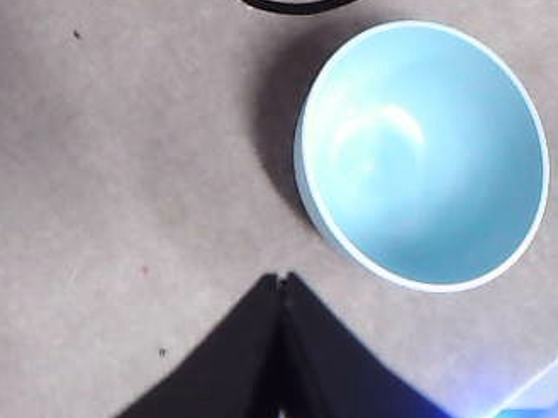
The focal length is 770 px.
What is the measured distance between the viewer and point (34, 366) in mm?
325

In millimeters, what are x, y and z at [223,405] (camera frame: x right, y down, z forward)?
(-6, 22, 89)

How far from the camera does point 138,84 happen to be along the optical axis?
355mm

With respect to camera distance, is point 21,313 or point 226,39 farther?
point 226,39

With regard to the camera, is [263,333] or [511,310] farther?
[511,310]

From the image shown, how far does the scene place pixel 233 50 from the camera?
373mm

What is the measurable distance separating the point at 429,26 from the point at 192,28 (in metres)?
0.113

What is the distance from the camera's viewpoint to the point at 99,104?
0.348 meters

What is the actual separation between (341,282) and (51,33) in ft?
0.587

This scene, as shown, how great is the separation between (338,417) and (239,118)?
0.292 meters

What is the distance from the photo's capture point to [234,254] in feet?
1.179

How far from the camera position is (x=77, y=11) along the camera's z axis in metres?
0.351

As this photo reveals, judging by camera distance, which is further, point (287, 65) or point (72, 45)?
point (287, 65)

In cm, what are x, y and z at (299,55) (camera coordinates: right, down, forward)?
(1.0, -7.8, 38.4)

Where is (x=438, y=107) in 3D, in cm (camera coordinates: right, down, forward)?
(7.9, -5.0, 37.9)

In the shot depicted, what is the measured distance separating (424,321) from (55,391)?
0.176 metres

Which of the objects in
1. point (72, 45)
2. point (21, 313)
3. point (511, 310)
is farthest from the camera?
point (511, 310)

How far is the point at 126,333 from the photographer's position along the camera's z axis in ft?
1.111

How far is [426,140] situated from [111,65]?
159 millimetres

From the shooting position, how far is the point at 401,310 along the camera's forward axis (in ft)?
1.257

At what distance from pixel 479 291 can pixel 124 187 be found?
0.186 meters

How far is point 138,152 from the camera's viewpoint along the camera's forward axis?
0.351 metres

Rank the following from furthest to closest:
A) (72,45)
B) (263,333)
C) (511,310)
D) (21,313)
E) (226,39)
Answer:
(511,310) > (226,39) > (72,45) > (21,313) > (263,333)
